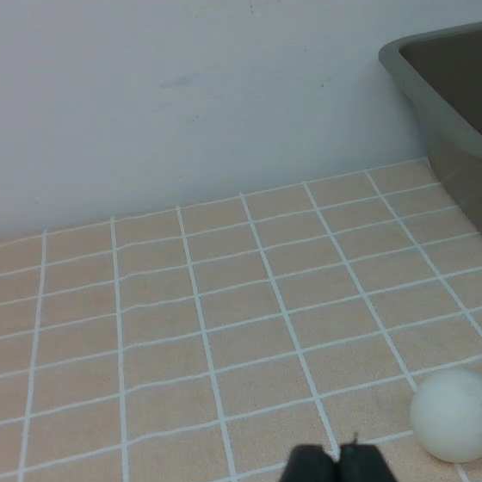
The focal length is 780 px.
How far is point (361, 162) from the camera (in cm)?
59.9
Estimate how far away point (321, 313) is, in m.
0.439
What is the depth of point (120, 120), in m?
0.541
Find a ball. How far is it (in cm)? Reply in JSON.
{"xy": [456, 413], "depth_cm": 31.4}
